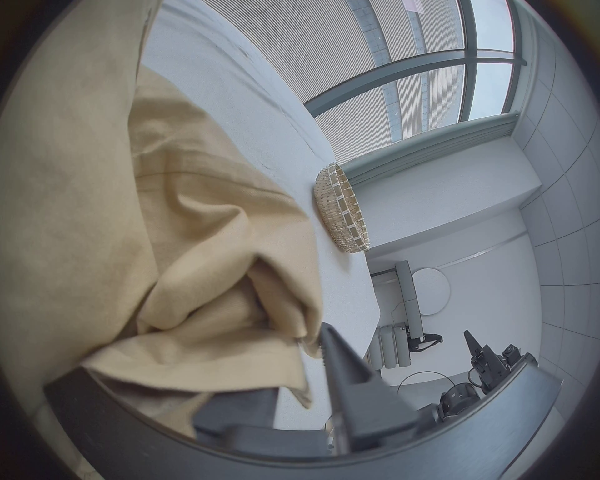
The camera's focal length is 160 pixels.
### Quick sanity check: point (357, 304) more than 27 in out from the camera? True or false?
False.

### I want to know how far point (344, 187) is from the camera. No need to be exact.
Somewhere near 22 in.

### How distant is point (292, 136) from point (392, 339)? No need to be exact.
It comes to 93 in.

### Which one's nearer, point (276, 99) or point (322, 192)?
Point (322, 192) is the nearer one.

### What distance separates point (292, 136) from the camera? No need to be exact.
Roughly 17 in from the viewpoint.

### Please compute the straight-line distance between point (420, 173) and point (276, 99). No need to be exact.
The distance is about 73 in.

### Find the real distance, not the image one, between point (344, 187) and point (322, 192). No need to be exact.
Looks like 9 in.

